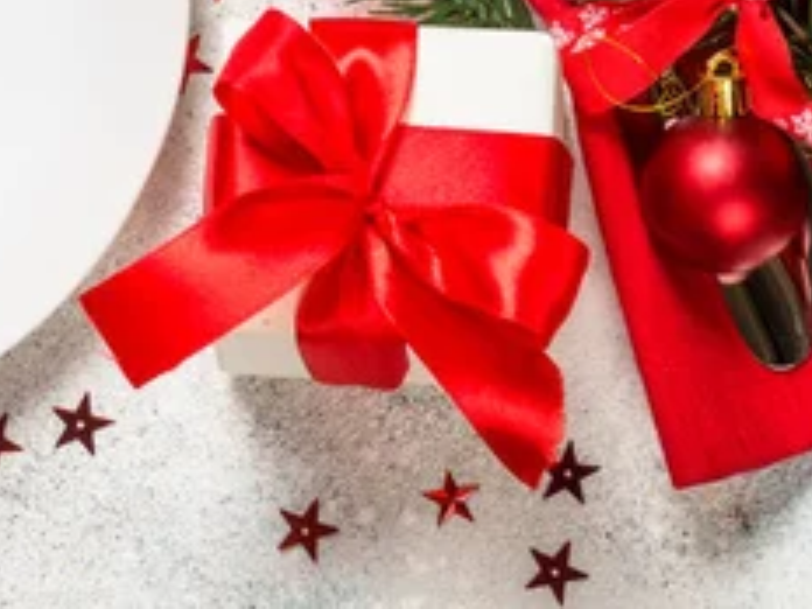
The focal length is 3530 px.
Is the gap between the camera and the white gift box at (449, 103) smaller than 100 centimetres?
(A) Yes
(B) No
A
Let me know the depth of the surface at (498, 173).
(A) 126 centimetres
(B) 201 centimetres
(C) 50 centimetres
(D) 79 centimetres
D
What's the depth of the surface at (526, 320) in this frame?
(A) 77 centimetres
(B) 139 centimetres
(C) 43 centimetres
A
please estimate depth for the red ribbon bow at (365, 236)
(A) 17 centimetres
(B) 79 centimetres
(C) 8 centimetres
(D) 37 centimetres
B
